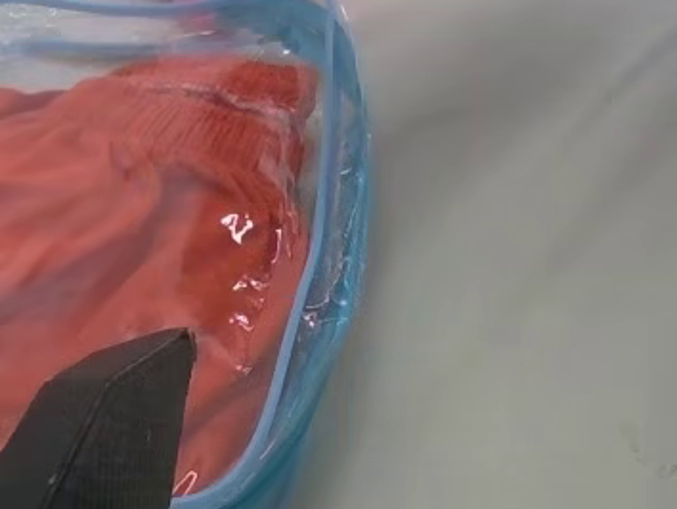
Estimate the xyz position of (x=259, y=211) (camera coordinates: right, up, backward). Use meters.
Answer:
(-0.025, 0.013, -0.244)

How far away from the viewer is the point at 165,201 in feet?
0.805

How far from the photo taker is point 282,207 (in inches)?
9.66

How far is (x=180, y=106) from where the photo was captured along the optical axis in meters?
0.274

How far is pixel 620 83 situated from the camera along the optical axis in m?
0.354

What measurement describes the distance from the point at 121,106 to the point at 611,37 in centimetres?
24.5

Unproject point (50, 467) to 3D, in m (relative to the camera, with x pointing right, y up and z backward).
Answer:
(-0.024, -0.018, -0.064)

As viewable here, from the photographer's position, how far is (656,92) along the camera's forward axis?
350 millimetres

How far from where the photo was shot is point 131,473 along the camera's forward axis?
0.248ft

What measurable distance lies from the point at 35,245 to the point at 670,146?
257mm

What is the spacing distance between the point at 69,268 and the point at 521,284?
153 millimetres

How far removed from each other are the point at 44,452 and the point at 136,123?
219mm

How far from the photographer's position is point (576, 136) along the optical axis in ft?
1.078

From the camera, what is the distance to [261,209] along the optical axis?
244 mm

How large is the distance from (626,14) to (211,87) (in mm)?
236

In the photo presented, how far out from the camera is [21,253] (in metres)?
0.232

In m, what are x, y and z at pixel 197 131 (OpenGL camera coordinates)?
(-0.048, 0.042, -0.266)
